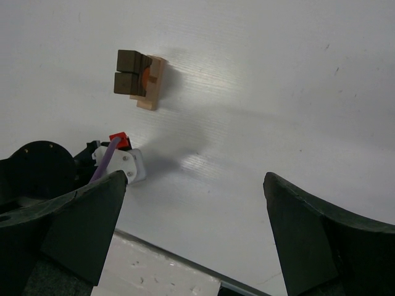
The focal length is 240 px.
- fingertips to the wood block tower at (140, 80): 9.9 inches
